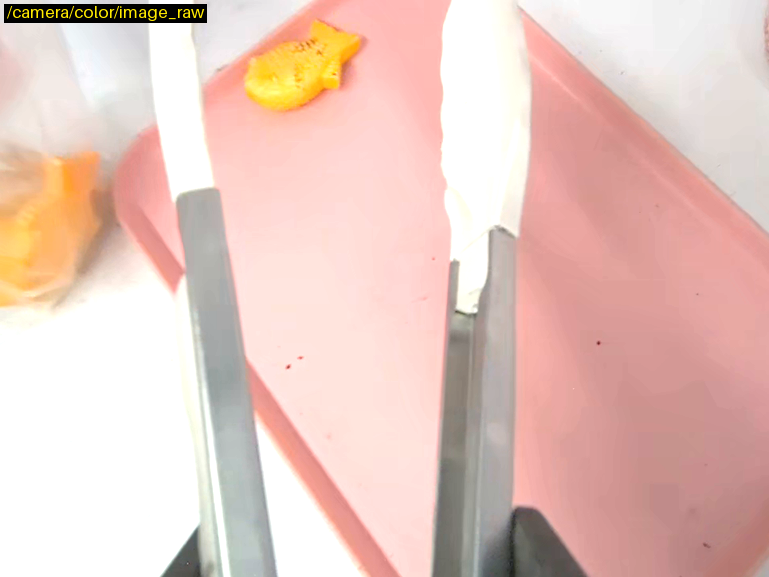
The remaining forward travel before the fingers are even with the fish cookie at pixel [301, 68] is 0.225 meters.
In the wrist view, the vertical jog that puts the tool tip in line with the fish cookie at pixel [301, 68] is 0.037 meters up.
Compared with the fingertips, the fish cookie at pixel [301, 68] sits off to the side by 0.018 meters left.
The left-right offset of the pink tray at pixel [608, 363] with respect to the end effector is 0.119 meters right.
